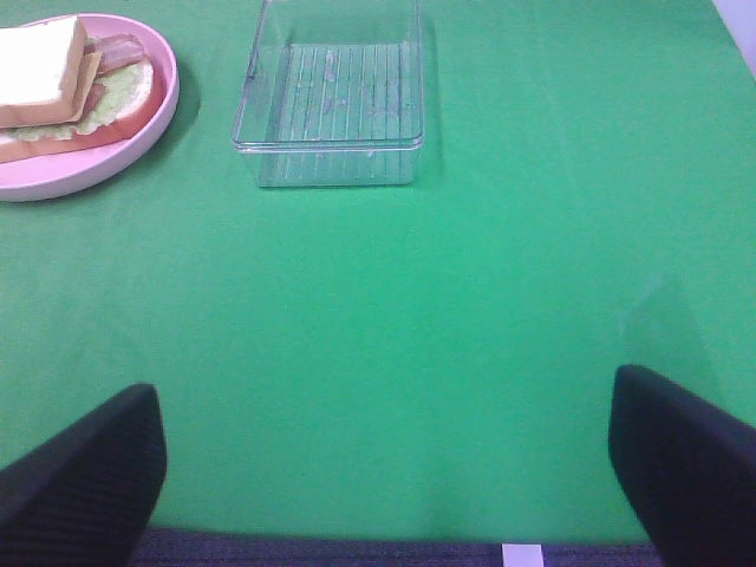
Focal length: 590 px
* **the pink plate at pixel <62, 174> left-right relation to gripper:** Left.
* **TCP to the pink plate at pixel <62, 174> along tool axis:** 35 cm.
